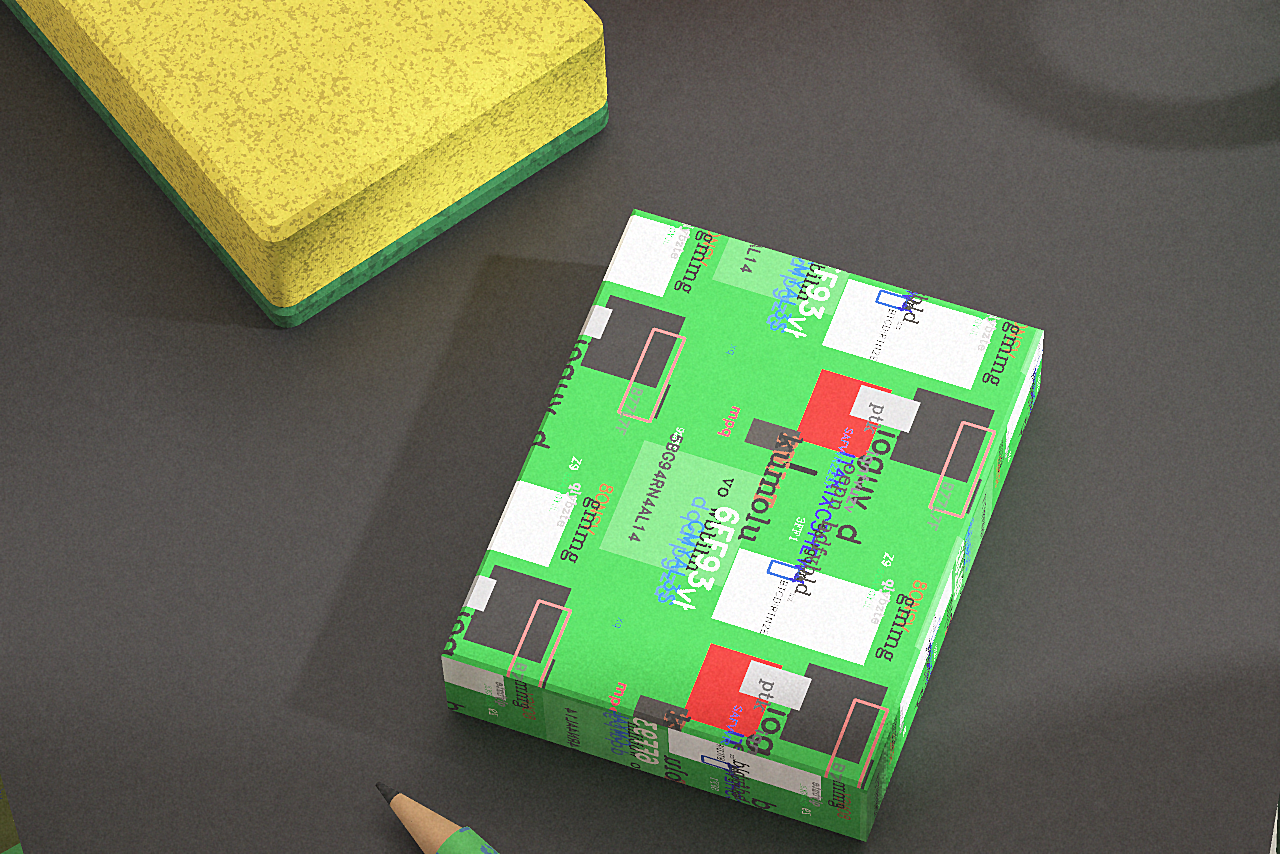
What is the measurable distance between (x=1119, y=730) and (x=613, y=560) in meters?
0.09

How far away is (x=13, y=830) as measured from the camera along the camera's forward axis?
2.915ft

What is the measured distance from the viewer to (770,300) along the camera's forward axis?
95.8cm

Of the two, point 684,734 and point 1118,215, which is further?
point 1118,215

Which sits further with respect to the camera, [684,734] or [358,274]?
[358,274]

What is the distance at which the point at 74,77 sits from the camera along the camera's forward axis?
100.5 centimetres

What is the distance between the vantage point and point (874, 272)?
3.232 ft

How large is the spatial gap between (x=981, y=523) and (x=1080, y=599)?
0.070ft

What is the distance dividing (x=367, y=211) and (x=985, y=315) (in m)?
0.11

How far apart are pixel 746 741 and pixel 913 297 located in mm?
89

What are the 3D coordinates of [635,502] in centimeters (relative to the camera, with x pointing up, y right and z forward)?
(-1.3, -0.1, 94.0)

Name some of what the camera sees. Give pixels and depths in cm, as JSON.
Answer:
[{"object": "box", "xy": [745, 523], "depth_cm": 93.7}]

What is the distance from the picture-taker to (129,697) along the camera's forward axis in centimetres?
94.8

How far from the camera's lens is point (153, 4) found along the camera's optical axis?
0.98m

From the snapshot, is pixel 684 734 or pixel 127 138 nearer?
pixel 684 734

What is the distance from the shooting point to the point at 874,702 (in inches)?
36.21

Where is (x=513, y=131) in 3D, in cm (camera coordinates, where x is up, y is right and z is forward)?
(5.2, -2.2, 98.0)

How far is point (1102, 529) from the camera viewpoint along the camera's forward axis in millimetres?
958
